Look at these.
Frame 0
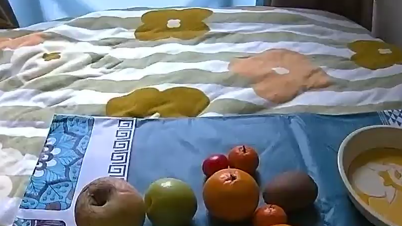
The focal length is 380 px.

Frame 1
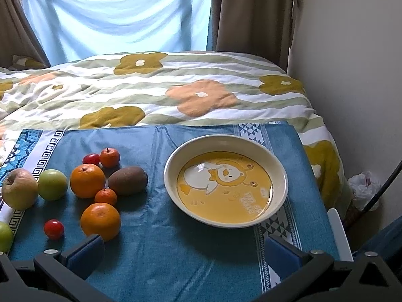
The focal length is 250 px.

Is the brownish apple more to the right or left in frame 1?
left
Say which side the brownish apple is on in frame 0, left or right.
left
